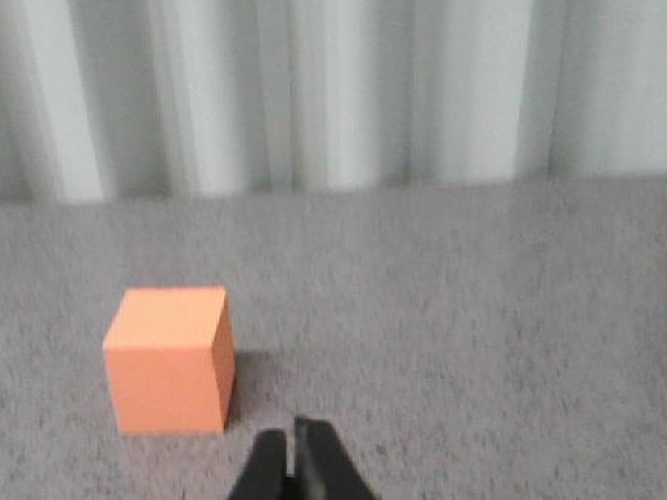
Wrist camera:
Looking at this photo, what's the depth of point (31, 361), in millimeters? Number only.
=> 490
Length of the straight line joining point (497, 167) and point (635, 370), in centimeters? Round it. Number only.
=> 30
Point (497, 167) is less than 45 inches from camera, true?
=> Yes
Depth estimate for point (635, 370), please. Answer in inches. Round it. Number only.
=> 18
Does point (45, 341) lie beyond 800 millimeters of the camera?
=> No
